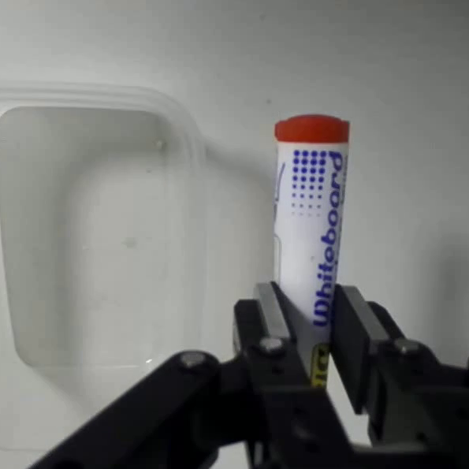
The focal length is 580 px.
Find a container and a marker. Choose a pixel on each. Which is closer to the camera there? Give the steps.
Container: pixel (67, 227), depth ~ 28.7 cm
Marker: pixel (312, 135), depth ~ 15.3 cm
Depths: 15.3 < 28.7
Closer: marker
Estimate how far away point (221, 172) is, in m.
0.285
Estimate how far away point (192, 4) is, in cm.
25.5
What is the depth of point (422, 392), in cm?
10.8
